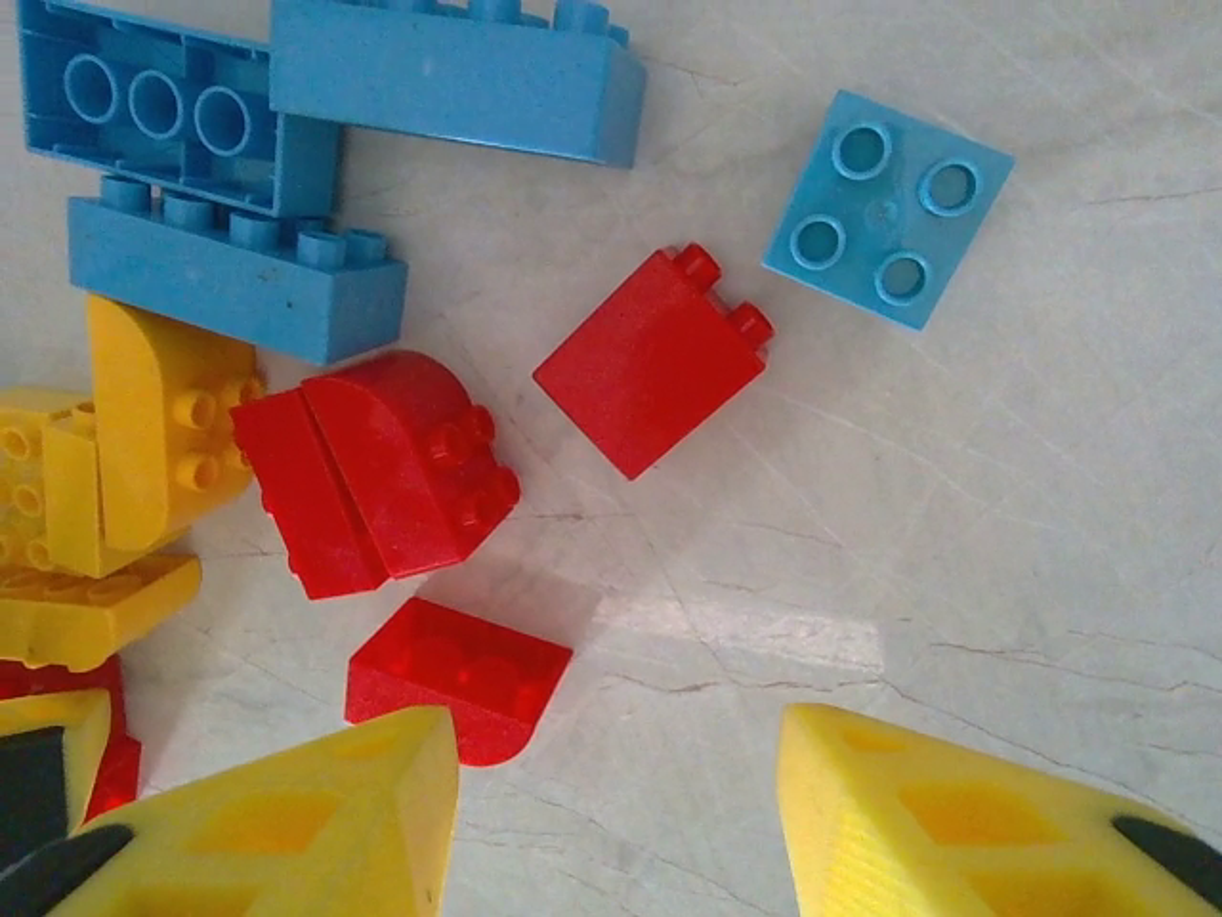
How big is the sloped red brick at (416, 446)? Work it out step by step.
True size ~ 4.7 cm
Edges: (376, 360), (467, 554)
Apparent size = sqrt((467 - 376)**2 + (554 - 360)**2) = 214 px
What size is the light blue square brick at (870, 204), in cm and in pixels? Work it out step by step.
True size ~ 3.1 cm
Edges: (801, 174), (969, 247)
Apparent size = sqrt((969 - 801)**2 + (247 - 174)**2) = 183 px
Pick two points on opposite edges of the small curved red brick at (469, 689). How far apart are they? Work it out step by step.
True size ~ 4.8 cm
Edges: (360, 649), (543, 716)
Apparent size = sqrt((543 - 360)**2 + (716 - 649)**2) = 195 px
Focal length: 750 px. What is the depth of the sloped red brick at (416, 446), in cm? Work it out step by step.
Distance from the camera = focal length * true size / apparent size = 750 * 4.7 / 214 = 16.5 cm
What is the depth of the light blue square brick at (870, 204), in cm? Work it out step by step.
Distance from the camera = focal length * true size / apparent size = 750 * 3.1 / 183 = 12.7 cm
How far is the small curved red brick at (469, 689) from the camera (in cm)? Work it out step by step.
Distance from the camera = focal length * true size / apparent size = 750 * 4.8 / 195 = 18.5 cm
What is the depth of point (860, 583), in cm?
17.2
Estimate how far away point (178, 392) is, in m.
0.169
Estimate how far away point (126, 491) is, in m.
0.177
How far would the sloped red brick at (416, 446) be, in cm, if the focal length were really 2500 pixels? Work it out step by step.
Distance from the camera = focal length * true size / apparent size = 2500 * 4.7 / 214 = 54.9 cm
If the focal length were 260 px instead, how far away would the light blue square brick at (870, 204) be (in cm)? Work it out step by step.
Distance from the camera = focal length * true size / apparent size = 260 * 3.1 / 183 = 4.4 cm
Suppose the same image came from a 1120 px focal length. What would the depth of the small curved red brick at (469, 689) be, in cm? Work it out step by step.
Distance from the camera = focal length * true size / apparent size = 1120 * 4.8 / 195 = 27.6 cm
